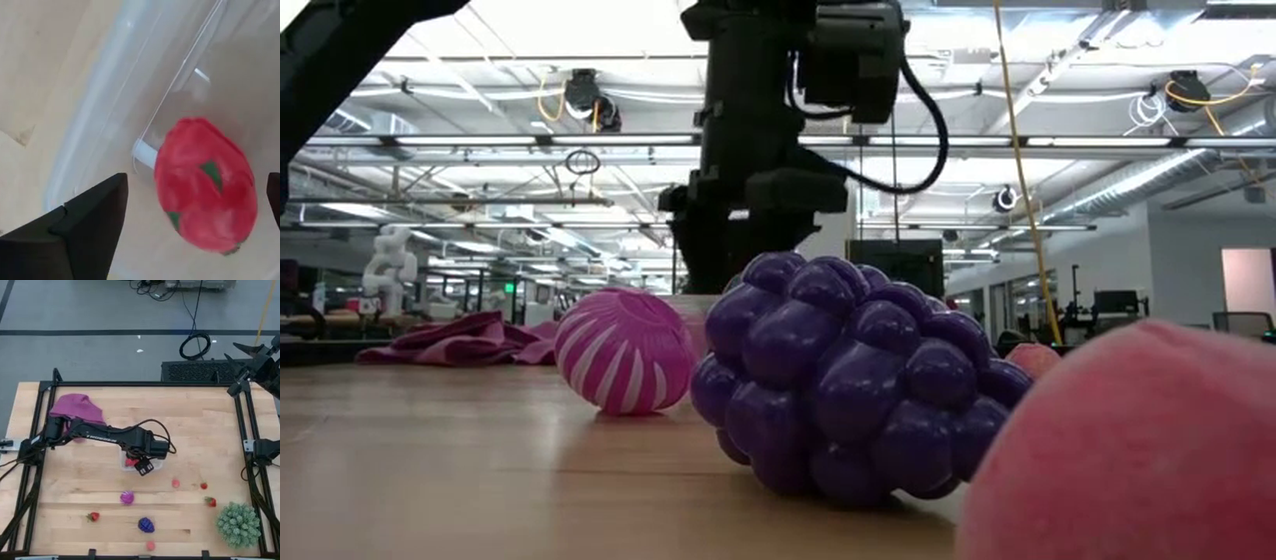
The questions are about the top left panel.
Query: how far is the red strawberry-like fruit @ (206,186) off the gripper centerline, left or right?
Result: From here, 0.002 meters to the right.
